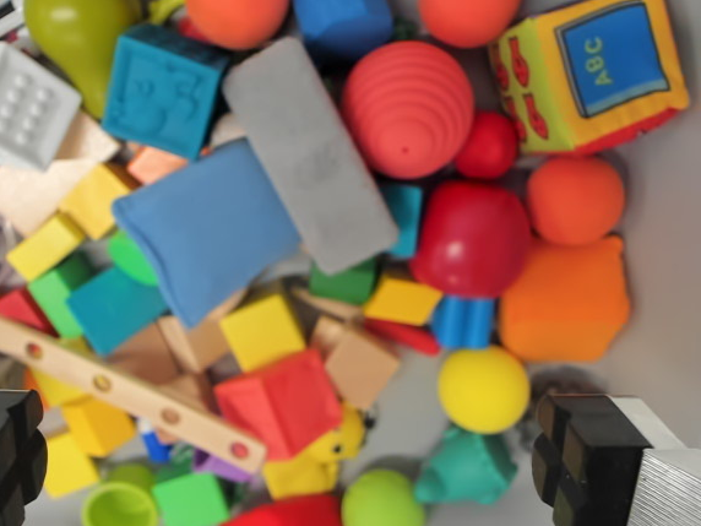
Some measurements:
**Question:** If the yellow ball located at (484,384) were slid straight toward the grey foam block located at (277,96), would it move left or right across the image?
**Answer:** left

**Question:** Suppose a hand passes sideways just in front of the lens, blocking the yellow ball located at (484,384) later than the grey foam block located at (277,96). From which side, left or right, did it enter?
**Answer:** left

